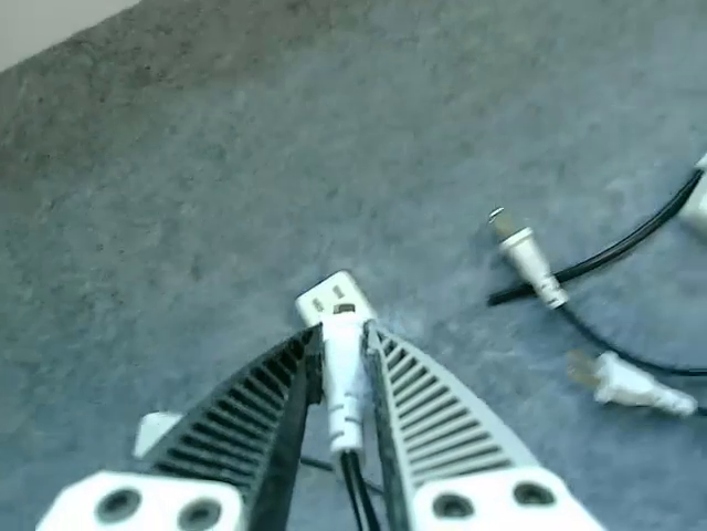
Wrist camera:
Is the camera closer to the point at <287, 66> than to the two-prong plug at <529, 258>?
no
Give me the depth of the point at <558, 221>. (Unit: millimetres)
I'd estimate 255 mm.
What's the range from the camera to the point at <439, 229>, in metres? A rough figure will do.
Approximately 0.26 m.
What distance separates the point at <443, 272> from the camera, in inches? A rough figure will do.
Approximately 10 in.
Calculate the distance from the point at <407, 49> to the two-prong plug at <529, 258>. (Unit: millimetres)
That's roughly 145 mm.
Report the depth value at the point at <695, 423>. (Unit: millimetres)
The depth is 225 mm.
